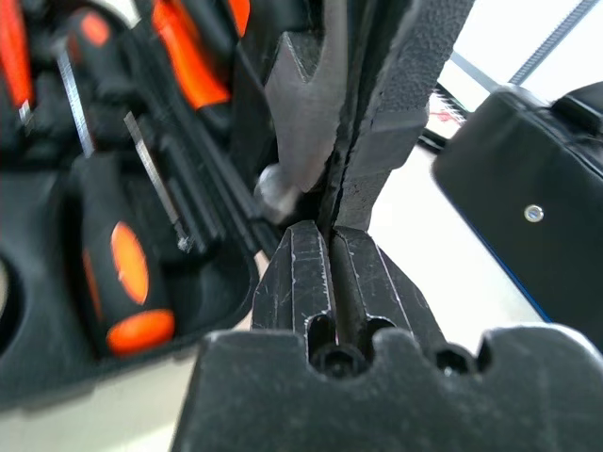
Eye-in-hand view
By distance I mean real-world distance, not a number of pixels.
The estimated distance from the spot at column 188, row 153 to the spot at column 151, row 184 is 2.3 centimeters.
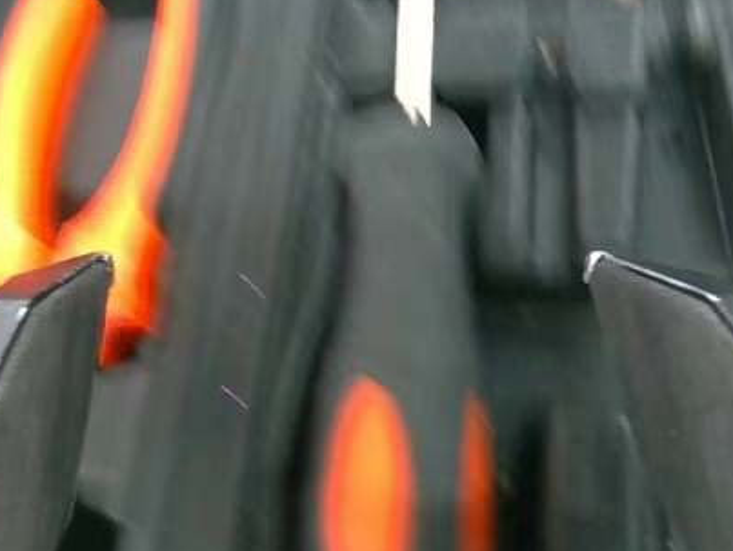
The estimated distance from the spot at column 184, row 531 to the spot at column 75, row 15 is 11.7 centimeters.
